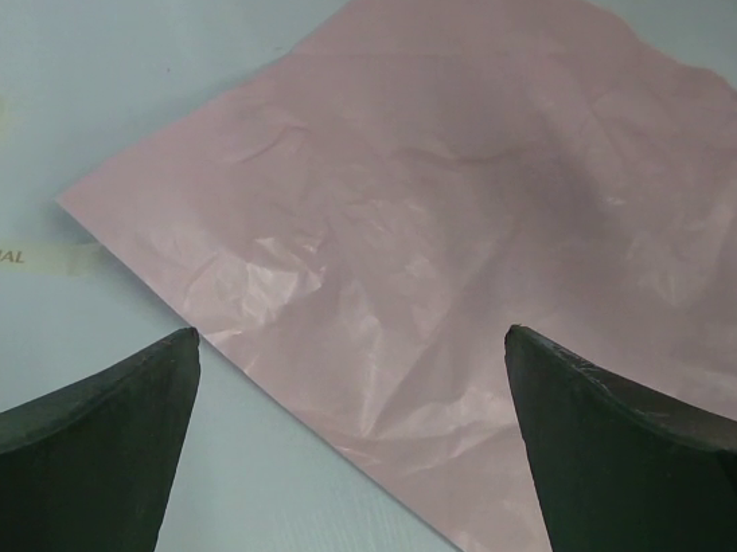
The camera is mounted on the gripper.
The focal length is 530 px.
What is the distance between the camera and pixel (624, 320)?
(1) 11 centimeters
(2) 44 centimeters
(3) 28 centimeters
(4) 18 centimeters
2

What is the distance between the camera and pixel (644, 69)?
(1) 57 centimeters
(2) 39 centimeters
1

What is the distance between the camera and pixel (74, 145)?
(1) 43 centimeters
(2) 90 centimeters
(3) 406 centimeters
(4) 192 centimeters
1

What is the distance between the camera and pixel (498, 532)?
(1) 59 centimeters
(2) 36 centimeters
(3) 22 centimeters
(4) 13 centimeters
2

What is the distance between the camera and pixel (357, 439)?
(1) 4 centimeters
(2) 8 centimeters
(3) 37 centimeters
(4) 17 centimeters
3

